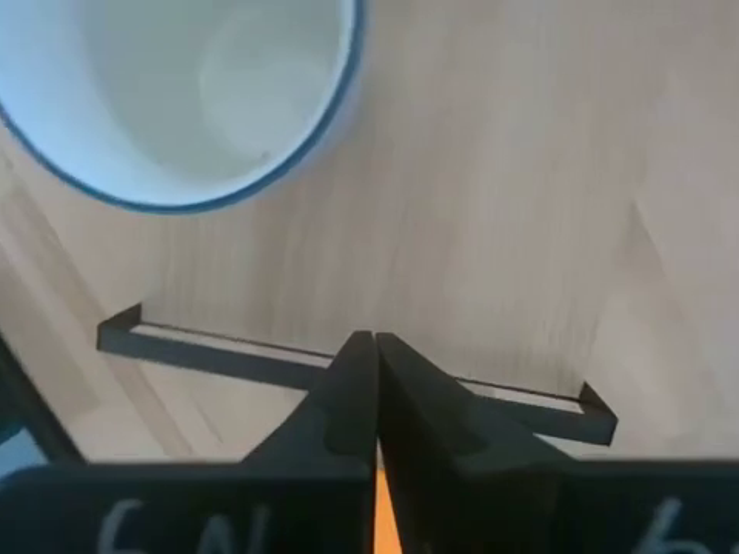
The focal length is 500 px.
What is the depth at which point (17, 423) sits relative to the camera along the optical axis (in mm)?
400

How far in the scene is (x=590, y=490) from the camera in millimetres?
37

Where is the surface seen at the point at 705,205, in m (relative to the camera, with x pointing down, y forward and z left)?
(-0.046, 0.332, -0.215)

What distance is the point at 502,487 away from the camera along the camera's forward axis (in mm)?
51

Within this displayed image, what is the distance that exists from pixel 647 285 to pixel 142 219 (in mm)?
359

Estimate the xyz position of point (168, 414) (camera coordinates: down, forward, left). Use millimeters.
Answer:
(111, 392, 163)

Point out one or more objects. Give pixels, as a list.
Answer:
- white mug (157,93)

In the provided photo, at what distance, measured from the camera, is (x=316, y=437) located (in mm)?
62

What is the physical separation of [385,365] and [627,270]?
0.31 metres

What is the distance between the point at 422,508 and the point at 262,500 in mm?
47

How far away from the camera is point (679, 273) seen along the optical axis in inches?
13.51

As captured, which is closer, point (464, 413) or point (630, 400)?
point (464, 413)

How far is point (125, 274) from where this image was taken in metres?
0.37

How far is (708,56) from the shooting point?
315 millimetres

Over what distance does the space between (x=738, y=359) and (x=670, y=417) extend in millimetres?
59

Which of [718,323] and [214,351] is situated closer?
[214,351]

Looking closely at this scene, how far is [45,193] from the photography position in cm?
36.2
